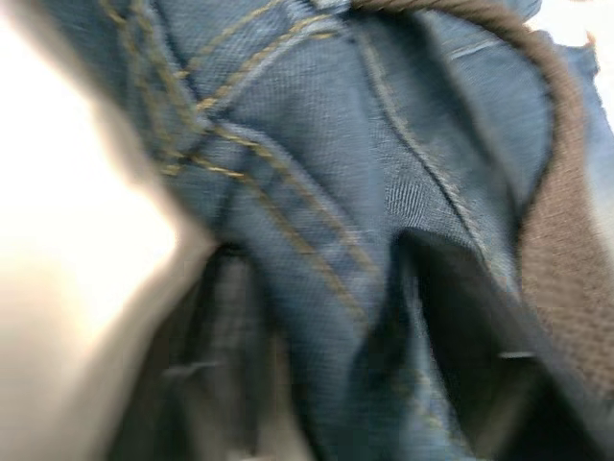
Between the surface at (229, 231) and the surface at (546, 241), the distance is 89 mm.
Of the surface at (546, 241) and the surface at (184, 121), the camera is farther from the surface at (546, 241).
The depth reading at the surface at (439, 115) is 113 mm.
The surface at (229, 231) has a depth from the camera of 82 mm.
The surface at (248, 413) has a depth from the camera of 68 mm.
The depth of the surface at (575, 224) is 107 mm.
